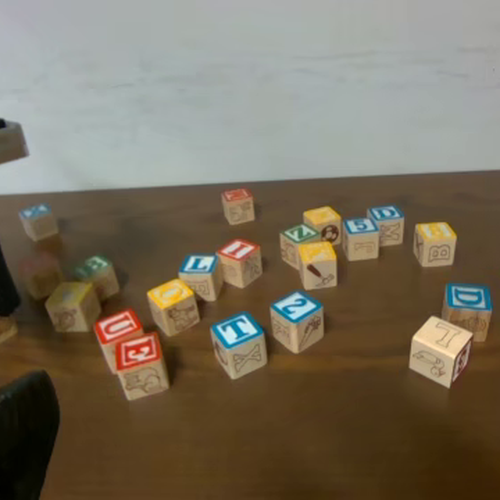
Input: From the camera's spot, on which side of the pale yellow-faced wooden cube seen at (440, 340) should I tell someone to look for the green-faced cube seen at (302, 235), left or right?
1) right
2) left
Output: 2
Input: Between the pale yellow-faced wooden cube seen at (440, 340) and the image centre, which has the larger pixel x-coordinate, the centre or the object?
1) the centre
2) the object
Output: 2
